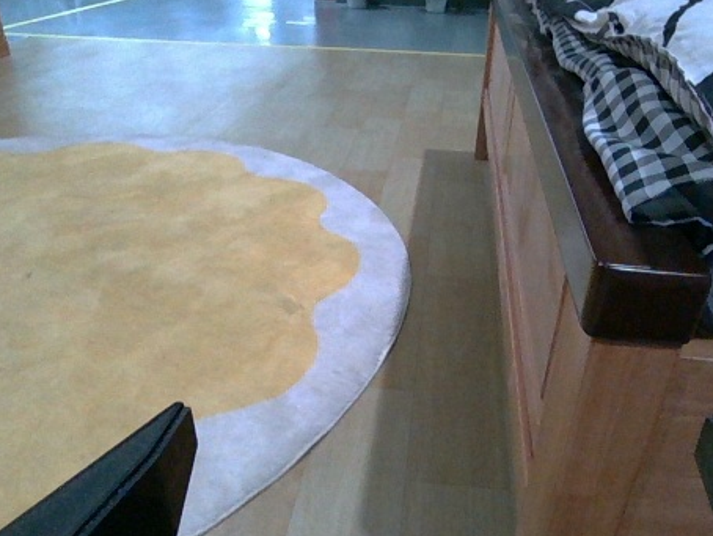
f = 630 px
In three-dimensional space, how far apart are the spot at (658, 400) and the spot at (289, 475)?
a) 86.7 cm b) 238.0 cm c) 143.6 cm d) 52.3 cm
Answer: d) 52.3 cm
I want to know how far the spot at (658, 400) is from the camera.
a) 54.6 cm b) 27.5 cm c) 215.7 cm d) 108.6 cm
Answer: b) 27.5 cm
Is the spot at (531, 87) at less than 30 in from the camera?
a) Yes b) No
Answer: a) Yes
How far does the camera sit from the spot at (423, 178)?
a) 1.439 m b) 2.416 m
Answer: a) 1.439 m
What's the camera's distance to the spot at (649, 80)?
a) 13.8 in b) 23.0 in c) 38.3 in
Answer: a) 13.8 in
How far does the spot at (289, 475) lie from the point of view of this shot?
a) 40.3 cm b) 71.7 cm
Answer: b) 71.7 cm
